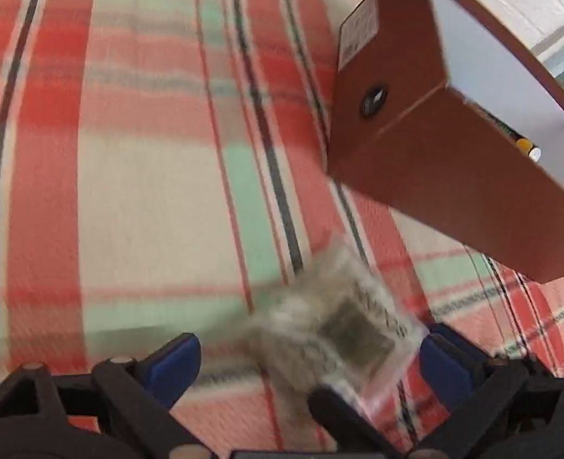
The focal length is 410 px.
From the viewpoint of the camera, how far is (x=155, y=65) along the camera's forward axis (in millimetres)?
214

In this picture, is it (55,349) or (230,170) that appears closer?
(55,349)

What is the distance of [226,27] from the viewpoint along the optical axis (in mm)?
258

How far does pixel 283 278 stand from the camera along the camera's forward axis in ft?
0.656

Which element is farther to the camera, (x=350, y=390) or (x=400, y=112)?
(x=400, y=112)

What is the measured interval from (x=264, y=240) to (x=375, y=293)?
61mm

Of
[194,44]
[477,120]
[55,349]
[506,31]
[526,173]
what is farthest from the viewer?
[506,31]

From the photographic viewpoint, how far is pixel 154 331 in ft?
0.518

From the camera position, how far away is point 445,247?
0.908 feet

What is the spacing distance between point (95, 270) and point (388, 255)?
0.169m

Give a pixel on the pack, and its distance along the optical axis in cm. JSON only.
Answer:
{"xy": [337, 336], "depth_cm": 16.9}

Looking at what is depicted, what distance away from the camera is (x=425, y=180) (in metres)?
0.231

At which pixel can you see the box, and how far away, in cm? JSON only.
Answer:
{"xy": [456, 167], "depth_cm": 21.3}

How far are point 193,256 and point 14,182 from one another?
9.1 cm

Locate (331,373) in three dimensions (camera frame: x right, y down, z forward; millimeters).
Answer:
(20, 60, 159)

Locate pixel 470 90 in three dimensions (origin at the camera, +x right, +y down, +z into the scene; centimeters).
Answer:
(18.8, -14.3, 36.1)

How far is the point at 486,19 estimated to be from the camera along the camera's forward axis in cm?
28.6

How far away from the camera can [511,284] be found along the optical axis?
12.14 inches

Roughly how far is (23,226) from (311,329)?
0.131 metres
